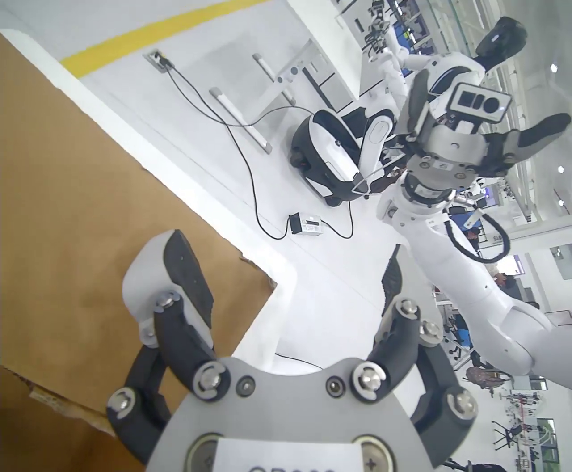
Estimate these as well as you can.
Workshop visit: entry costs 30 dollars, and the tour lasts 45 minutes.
What distance is pixel (309, 60) from the camera at in centimetres? 99
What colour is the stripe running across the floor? The stripe on the floor is yellow.
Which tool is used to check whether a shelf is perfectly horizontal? A spirit level
Is pixel (279, 281) at a shallower depth than the power adapter located at (306, 222)? yes
Need to know the nearer one: pixel (319, 343) or pixel (277, 266). pixel (277, 266)
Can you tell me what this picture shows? It shows a robot gripper beside a brown surface, with another robot arm, some cables on a pale floor and a busy workspace in the background.
Hey, which is nearer the camera, pixel (300, 44) or pixel (194, 140)? pixel (194, 140)
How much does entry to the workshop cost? Entry costs 30 dollars.
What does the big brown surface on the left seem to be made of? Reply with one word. Cardboard
